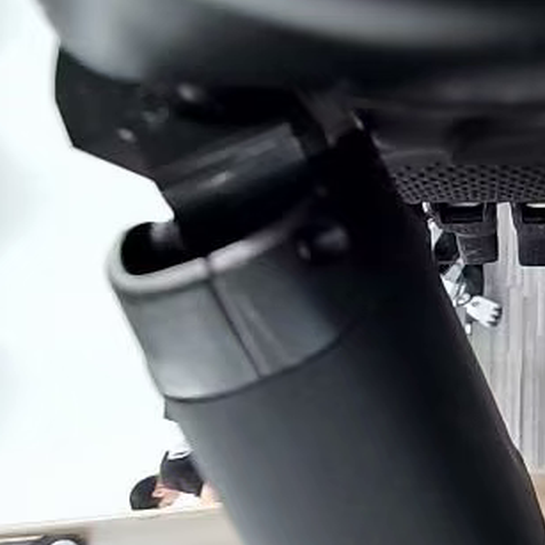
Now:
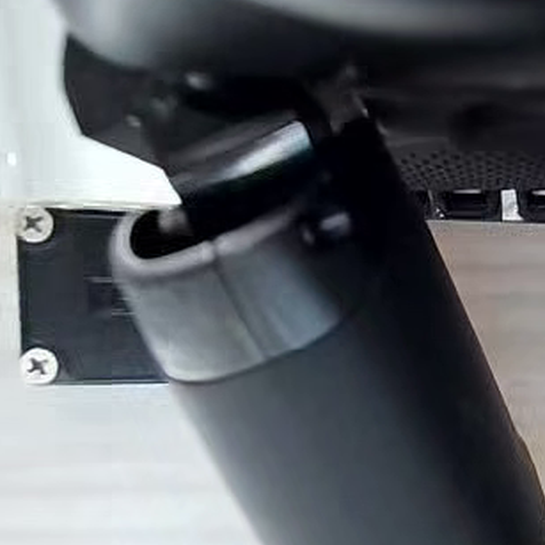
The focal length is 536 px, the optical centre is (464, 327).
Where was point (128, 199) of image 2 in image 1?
[31, 517]
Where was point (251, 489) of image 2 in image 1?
on the gripper
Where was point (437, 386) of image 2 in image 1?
on the gripper
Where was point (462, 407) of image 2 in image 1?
on the gripper
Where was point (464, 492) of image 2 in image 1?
on the gripper
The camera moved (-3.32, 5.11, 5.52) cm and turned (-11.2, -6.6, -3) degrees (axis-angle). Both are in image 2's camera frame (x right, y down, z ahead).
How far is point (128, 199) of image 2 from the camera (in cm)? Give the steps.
Same point in image 1: (31, 517)
Lens distortion: small
Without the rotation = (31, 517) rotated by (11.2, 6.6, 3) degrees = (134, 377)
Shift in y = 377 - 199 = 178 px
Pixels from centre = 377 - 327 = 50 px
Depth = (focal length * move down - pixels from centre * move ahead) / shift = (536 * 5.11 - 50 * 5.52) / 178 = (2738.96 - 276) / 178 = 2462.96 / 178 = 13.8 cm
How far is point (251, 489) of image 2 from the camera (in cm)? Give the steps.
Same point in image 1: it moves with the camera, so can't triangulate
Estimated depth: about 6.0 cm
